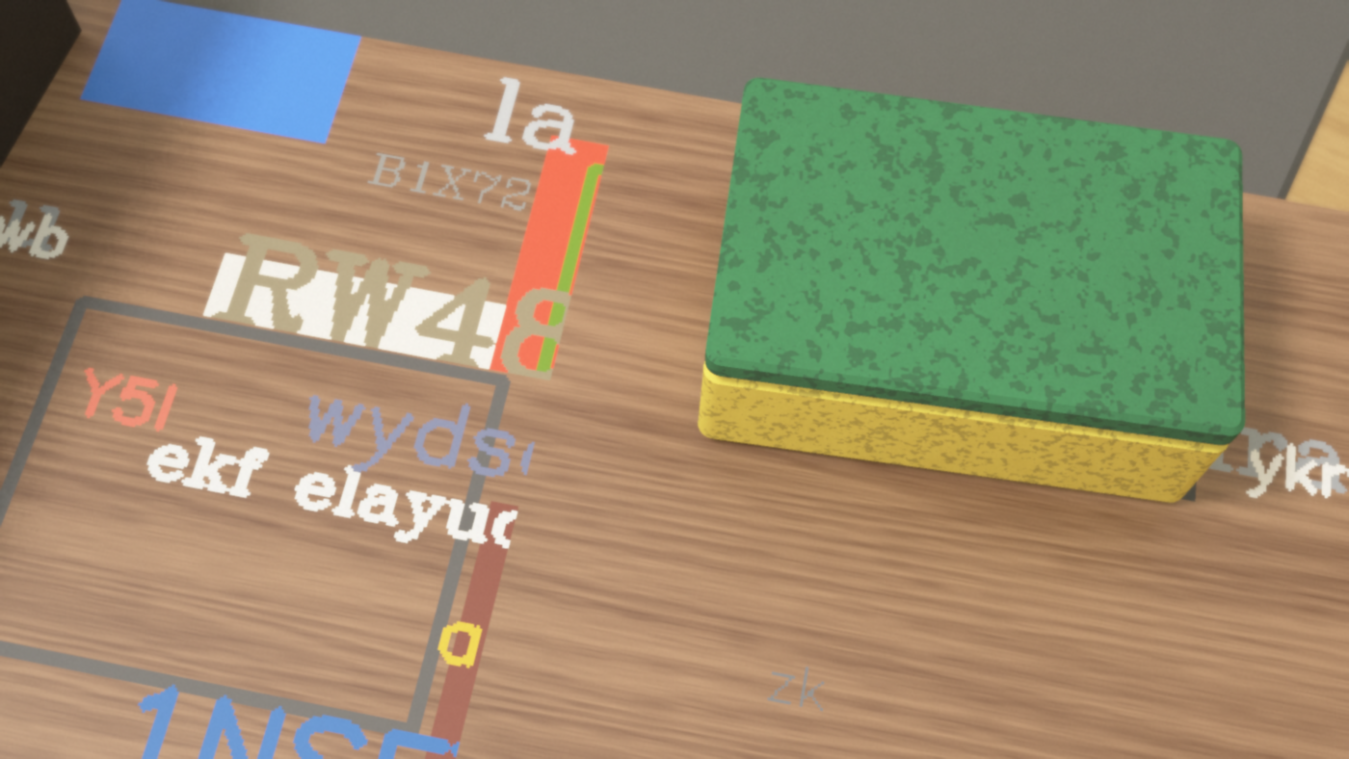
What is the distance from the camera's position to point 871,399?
0.257m

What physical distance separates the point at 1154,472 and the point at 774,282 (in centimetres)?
7.1

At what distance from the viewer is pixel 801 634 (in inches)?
10.49

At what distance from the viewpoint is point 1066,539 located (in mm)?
275

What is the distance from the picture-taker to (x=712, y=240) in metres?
0.297

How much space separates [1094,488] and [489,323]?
11.0cm

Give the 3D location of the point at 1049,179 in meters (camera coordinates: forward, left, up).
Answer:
(0.266, -0.062, 0.033)

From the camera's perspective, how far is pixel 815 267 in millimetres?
258

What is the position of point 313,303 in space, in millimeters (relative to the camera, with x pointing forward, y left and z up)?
(290, 65, 14)

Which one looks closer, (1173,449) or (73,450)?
(1173,449)

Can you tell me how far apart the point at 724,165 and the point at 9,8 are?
133mm

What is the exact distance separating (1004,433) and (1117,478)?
0.024 meters

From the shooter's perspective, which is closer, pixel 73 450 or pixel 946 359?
pixel 946 359

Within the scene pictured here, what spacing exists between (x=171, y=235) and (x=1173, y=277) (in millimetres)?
177

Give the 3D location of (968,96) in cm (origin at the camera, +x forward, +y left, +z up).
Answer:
(31.3, -5.8, 5.5)

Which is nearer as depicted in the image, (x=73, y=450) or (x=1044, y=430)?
(x=1044, y=430)

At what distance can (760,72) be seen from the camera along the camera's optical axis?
31.4 centimetres

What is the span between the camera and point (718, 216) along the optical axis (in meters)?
0.300

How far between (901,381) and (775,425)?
28 millimetres

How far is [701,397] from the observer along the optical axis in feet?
0.878

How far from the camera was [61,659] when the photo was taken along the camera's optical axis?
0.858 feet
